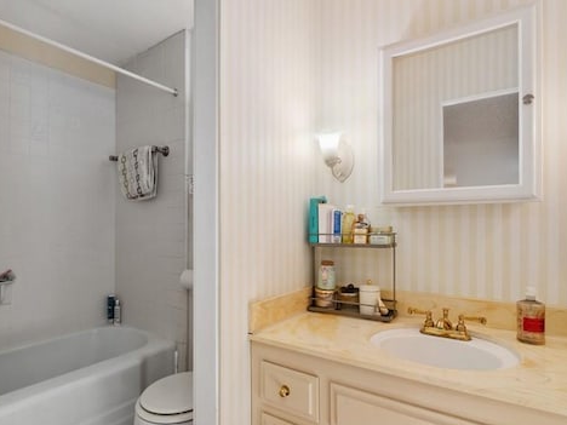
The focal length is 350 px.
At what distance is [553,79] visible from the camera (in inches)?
48.6

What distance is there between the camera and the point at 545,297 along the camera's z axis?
4.03ft

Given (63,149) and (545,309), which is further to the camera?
(63,149)

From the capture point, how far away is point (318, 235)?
1513 mm

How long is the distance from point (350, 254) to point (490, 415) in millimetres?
832

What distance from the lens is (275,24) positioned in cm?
140

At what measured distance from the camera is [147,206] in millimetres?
2499

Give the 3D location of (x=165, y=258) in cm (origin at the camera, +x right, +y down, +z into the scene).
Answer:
(-81, 32, 236)

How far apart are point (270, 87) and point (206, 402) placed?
1.14m

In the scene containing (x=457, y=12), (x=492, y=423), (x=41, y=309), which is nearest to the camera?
(x=492, y=423)

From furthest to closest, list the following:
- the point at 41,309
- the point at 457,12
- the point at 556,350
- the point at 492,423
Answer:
the point at 41,309, the point at 457,12, the point at 556,350, the point at 492,423

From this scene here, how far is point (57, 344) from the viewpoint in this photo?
2323 mm

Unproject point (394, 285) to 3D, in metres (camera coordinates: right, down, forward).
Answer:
(0.45, 0.30, 1.47)

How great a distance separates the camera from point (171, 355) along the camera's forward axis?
2.20 metres

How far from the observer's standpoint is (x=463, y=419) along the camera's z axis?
853 mm

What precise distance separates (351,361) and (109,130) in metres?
2.55

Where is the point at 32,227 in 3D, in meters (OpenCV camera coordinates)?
(-1.68, 0.10, 2.26)

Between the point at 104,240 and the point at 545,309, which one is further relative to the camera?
the point at 104,240

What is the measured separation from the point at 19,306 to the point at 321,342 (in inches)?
83.1

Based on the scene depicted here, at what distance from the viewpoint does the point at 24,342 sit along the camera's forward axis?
2188mm

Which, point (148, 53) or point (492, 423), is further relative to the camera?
point (148, 53)

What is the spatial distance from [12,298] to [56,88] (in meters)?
1.44

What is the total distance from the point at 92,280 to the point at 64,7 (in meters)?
1.80
